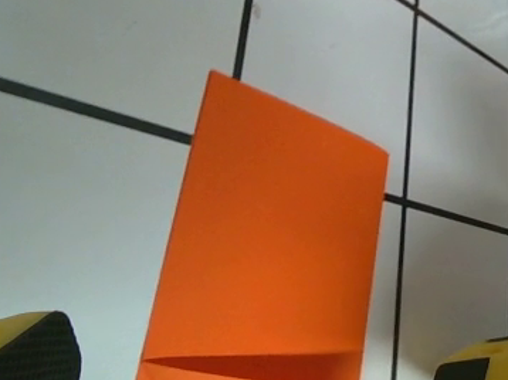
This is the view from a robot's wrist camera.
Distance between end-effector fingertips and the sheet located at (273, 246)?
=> Distance is 113 mm.
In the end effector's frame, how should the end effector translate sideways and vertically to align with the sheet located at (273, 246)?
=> It's 26 mm left and 54 mm down in the gripper's frame.
